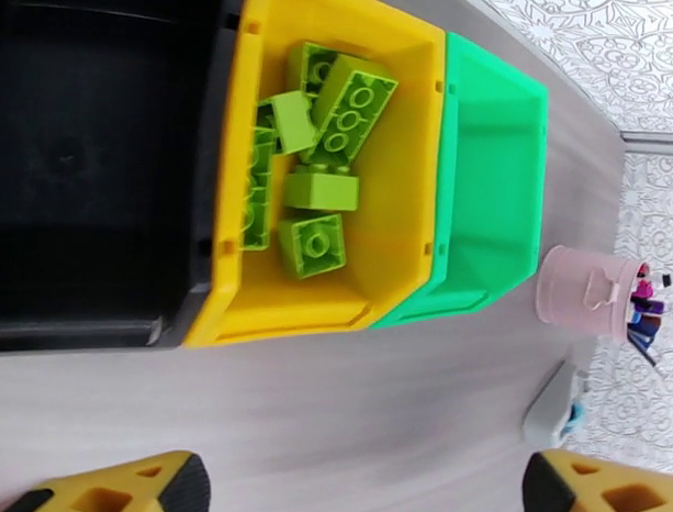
Report the depth value at the yellow plastic bin at column 396, row 201. (Unit: cm) 25.4 cm
How much distance separates the camera from the spot at pixel column 451, row 58? (Unit: cm) 23.5 cm
From where this photo was taken, how far away is the spot at pixel column 572, row 246? (Unit: cm) 53.1 cm
Relative to the camera, is the spot at pixel column 15, row 33 farther off than the spot at pixel column 174, row 21? no
